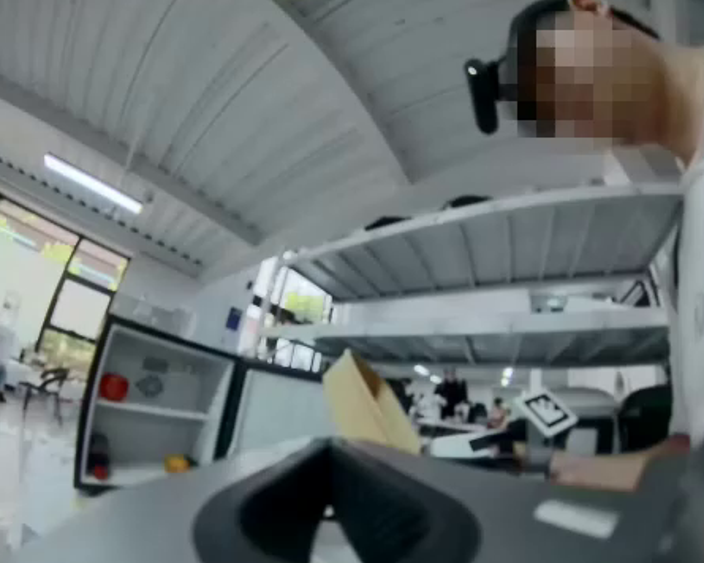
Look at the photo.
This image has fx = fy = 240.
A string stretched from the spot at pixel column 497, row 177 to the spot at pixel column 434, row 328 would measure 4.4 ft.
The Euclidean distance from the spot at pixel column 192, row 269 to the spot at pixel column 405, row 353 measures 12.8 ft.
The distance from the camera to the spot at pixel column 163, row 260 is 10.5 ft.
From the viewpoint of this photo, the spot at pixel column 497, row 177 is 4.8 ft away.
